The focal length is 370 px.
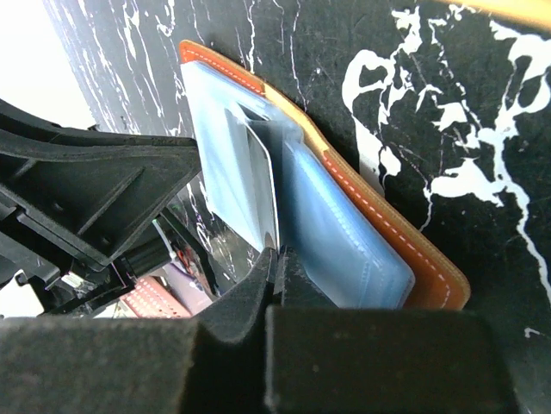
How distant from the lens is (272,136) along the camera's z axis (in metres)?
0.132

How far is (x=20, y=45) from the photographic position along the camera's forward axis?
0.558 meters

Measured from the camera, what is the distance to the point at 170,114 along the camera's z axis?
26.0cm

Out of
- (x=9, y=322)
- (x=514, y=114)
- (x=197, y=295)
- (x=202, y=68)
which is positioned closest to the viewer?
(x=9, y=322)

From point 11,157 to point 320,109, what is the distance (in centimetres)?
15.1

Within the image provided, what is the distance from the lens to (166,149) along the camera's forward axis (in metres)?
0.212

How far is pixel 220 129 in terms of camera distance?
0.164 m

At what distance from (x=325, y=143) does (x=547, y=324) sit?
77 millimetres

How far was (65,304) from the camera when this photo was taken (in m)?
0.390

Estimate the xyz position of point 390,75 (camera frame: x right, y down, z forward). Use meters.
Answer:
(0.029, -0.033, 0.093)

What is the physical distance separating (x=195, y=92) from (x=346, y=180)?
0.309ft

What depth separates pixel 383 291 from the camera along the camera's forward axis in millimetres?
104

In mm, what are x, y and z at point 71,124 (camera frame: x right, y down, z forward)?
(-338, -137, 642)

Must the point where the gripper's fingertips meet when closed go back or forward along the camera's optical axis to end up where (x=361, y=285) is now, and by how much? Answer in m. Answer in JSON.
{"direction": "back", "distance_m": 0.038}

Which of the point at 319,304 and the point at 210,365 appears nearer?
the point at 210,365

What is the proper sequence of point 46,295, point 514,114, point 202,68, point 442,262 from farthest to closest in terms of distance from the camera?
1. point 46,295
2. point 202,68
3. point 442,262
4. point 514,114

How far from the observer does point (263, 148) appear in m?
0.133

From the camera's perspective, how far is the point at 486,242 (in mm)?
91

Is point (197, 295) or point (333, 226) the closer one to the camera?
point (333, 226)

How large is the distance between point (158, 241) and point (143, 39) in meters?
0.263

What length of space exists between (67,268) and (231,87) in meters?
0.131

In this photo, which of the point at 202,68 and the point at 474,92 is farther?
the point at 202,68

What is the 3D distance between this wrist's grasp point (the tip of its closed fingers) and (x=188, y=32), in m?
0.113

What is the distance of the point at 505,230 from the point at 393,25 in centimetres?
5.5

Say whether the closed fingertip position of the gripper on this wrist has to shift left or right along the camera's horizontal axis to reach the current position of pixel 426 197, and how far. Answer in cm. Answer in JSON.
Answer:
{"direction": "right", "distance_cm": 4.0}

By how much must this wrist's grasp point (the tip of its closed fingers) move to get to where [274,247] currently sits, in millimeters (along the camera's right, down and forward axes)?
(-2, -3, 3)

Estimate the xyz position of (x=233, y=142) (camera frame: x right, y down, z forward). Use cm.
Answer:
(-1.7, -2.7, 15.9)
